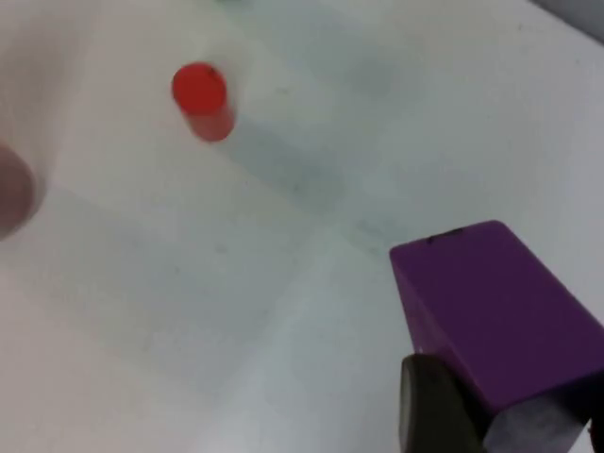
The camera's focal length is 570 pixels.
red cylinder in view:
Yes
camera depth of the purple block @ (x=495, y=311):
11.4 centimetres
